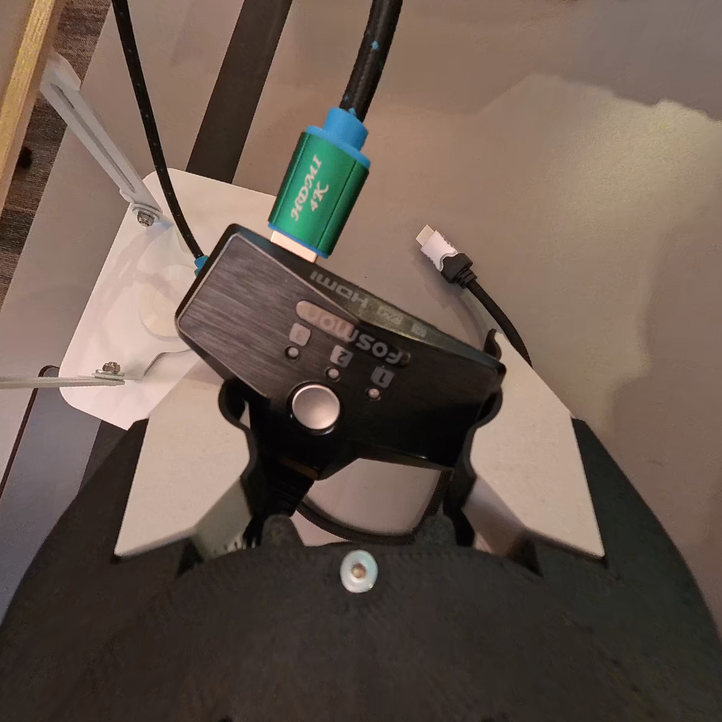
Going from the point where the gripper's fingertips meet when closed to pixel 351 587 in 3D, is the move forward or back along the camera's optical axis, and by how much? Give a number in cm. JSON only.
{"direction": "back", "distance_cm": 10.2}

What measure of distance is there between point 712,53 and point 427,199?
0.24 metres

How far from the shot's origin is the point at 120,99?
29.3 centimetres

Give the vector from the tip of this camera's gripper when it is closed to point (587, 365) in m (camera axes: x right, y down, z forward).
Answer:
(0.166, 0.019, 0.070)

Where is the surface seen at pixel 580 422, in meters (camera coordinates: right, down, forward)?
(0.060, 0.017, 0.083)

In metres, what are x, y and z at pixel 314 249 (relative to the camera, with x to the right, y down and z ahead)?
(-0.013, -0.031, 0.084)

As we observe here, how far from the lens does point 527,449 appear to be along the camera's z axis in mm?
75

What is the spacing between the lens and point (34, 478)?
0.26 meters

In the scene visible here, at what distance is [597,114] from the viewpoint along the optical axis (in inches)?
9.46

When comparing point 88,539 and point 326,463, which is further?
point 326,463

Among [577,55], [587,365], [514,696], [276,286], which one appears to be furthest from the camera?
[577,55]

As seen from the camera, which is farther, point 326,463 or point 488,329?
point 488,329

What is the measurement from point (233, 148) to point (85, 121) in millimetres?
128

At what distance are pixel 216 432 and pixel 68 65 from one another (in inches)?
7.34

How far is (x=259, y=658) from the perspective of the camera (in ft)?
0.13

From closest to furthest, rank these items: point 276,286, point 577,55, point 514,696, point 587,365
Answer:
1. point 514,696
2. point 276,286
3. point 587,365
4. point 577,55

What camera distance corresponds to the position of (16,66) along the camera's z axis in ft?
0.35

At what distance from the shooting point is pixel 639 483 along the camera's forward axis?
0.21 meters

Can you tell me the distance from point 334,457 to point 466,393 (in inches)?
1.79

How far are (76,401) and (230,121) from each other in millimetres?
283

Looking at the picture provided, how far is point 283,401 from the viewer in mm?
91

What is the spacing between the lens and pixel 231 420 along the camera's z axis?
84 millimetres

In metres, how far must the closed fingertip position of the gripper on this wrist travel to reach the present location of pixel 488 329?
0.13

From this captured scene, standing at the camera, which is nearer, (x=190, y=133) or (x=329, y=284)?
(x=329, y=284)

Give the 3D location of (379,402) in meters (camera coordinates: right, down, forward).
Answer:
(0.005, 0.012, 0.090)

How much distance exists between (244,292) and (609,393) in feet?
0.83

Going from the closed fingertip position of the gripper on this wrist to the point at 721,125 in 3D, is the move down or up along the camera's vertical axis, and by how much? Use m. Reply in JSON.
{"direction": "up", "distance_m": 0.162}
